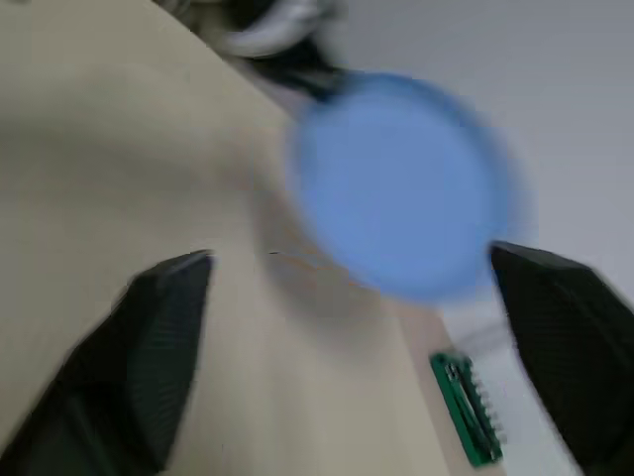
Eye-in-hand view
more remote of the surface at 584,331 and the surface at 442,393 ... The surface at 442,393.
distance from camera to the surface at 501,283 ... 9.1 cm.
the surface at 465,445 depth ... 51.0 cm.
